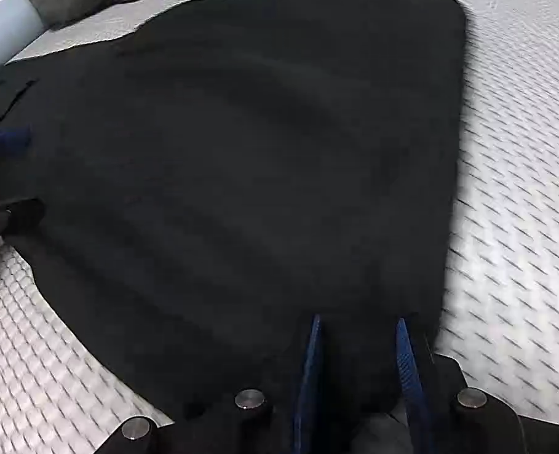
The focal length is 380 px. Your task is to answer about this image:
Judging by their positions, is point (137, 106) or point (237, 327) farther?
point (137, 106)

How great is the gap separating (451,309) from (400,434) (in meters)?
0.045

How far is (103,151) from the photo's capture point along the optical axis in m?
0.201

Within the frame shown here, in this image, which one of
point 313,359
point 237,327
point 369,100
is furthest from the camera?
point 369,100

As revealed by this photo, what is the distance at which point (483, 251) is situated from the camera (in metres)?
0.125

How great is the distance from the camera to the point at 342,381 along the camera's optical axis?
4.21 inches

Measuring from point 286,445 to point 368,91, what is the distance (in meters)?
0.168

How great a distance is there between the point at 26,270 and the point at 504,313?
22.3 cm

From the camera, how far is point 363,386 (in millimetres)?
105

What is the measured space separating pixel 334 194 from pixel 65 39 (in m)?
0.654

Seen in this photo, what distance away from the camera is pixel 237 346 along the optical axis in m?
0.123

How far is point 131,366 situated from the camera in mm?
127

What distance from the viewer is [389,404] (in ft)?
0.330

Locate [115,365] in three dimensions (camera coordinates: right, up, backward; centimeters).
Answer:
(-6.5, -5.1, -12.8)

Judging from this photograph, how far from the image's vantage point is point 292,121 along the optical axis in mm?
176

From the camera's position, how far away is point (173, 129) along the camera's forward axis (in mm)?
192

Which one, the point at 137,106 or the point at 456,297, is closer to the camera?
the point at 456,297

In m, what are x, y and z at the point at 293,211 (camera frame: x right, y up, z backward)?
(0.006, 0.006, -0.148)

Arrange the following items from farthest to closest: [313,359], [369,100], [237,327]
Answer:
[369,100]
[237,327]
[313,359]

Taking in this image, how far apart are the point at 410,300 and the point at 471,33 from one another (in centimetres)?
23.1

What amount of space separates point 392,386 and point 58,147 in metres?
0.241

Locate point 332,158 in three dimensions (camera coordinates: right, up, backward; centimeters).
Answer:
(2.2, 3.0, -16.0)

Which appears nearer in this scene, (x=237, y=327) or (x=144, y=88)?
(x=237, y=327)
